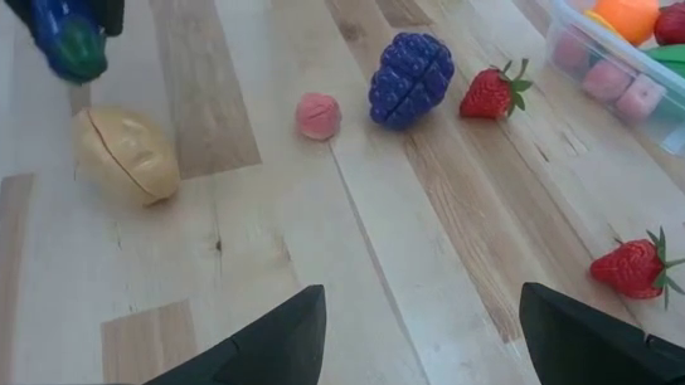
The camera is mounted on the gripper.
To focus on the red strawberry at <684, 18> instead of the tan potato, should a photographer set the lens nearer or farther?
farther
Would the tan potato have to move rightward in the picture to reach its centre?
yes
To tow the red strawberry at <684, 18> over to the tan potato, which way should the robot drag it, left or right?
left
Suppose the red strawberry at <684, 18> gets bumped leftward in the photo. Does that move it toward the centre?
yes
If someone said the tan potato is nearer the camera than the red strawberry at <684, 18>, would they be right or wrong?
right
